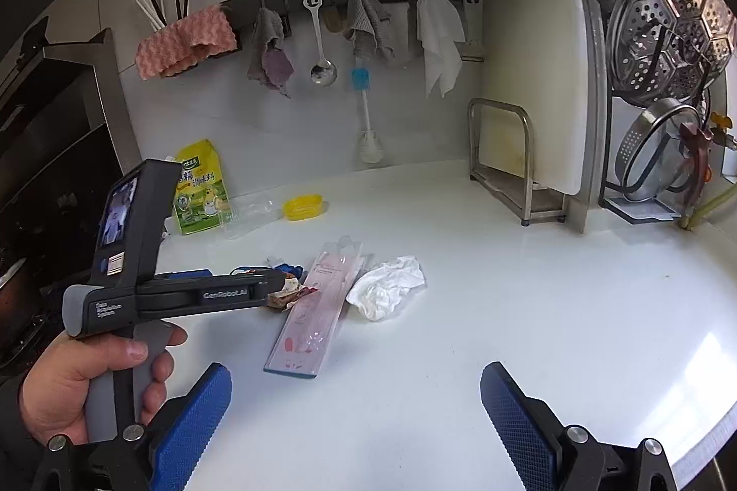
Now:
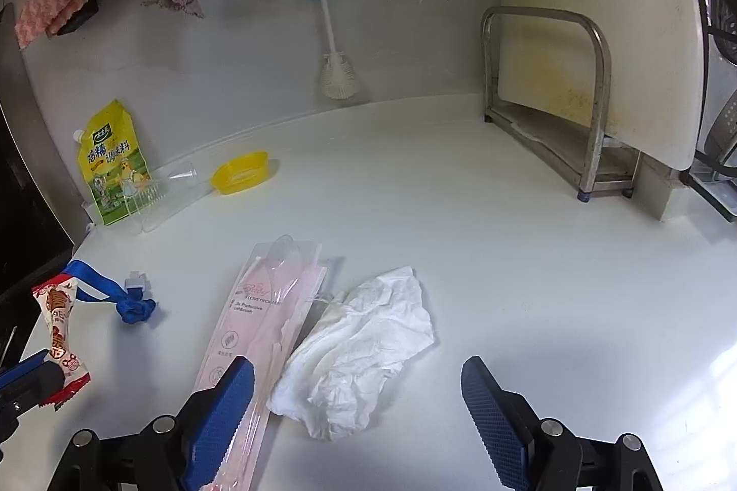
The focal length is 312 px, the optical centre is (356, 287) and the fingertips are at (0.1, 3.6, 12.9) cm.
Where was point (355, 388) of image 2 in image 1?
[387, 294]
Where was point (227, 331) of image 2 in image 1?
[313, 281]
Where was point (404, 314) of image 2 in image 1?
[410, 271]
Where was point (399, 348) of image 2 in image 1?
[408, 282]
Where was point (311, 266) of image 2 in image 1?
[358, 255]
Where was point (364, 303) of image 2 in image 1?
[390, 265]
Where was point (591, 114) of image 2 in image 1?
[524, 169]
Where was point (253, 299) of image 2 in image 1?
[326, 268]
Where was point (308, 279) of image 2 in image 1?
[357, 260]
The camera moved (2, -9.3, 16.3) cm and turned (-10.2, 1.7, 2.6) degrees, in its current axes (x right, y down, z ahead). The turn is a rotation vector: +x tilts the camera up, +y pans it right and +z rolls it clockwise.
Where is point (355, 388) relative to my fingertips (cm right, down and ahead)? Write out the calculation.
Same point in image 1: (387, 294)
Lens distortion: small
Corrected for the turn = (387, 294) rotated by (10.2, -1.7, -2.6) degrees = (377, 237)
Disparity in y = 237 - 388 = -151 px
Pixels from centre = 237 - 287 = -50 px
Depth = (focal length * move down - pixels from centre * move ahead) / disparity = (312 * (-9.3) - (-50) * 16.3) / (-151) = (-2901.6 - (-815)) / (-151) = -2086.6 / (-151) = 13.8 cm
Right of the camera = (x - centre x) * depth / focal length = (355 - 356) * 13.8 / 312 = 0.0 cm
Down from the camera = (y - centre y) * depth / focal length = (388 - 287) * 13.8 / 312 = 4.5 cm
From the fingertips = (right, down, depth) - fingertips = (0.0, 4.5, 13.8) - (0.1, 3.6, 12.9) = (-0.1, 0.9, 0.9) cm
Between the fingers? maybe
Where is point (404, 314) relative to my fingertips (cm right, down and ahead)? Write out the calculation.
Same point in image 1: (410, 271)
Lens distortion: small
Corrected for the turn = (410, 271) rotated by (10.2, -1.7, -2.6) degrees = (400, 212)
Disparity in y = 212 - 314 = -102 px
Pixels from centre = 212 - 287 = -75 px
Depth = (focal length * move down - pixels from centre * move ahead) / disparity = (312 * (-9.3) - (-75) * 16.3) / (-102) = (-2901.6 - (-1222.5)) / (-102) = -1679.1 / (-102) = 16.5 cm
Right of the camera = (x - centre x) * depth / focal length = (404 - 356) * 16.5 / 312 = 2.5 cm
Down from the camera = (y - centre y) * depth / focal length = (314 - 287) * 16.5 / 312 = 1.4 cm
From the fingertips = (right, down, depth) - fingertips = (2.5, 1.4, 16.5) - (0.1, 3.6, 12.9) = (2.4, -2.2, 3.6) cm
Between the fingers? no
